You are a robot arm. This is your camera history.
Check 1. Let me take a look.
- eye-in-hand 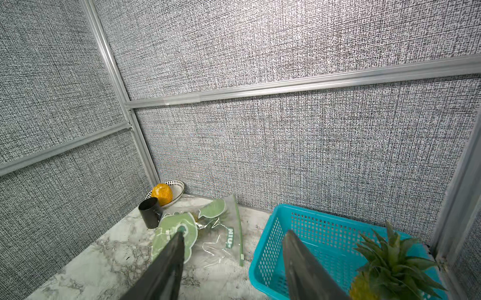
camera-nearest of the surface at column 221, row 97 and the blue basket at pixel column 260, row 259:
the blue basket at pixel column 260, row 259
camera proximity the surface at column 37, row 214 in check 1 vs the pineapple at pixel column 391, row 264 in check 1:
the pineapple at pixel column 391, row 264 in check 1
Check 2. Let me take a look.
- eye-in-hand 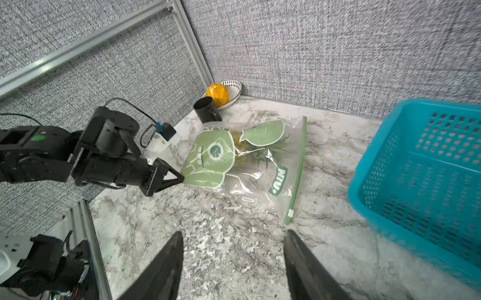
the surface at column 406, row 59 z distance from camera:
371 millimeters
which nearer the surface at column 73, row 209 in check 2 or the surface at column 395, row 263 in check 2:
the surface at column 395, row 263 in check 2
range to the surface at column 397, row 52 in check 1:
402 millimeters
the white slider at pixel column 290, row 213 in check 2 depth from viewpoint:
364 millimeters
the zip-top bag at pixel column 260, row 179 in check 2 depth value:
408 millimeters
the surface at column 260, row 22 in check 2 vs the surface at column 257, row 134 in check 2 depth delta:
145 millimeters
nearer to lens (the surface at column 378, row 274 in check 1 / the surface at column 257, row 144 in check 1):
the surface at column 378, row 274 in check 1
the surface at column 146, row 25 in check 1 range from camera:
659 millimeters
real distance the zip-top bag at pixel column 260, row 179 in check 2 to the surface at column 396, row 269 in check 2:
263 millimeters
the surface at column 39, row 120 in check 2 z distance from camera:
542 millimeters
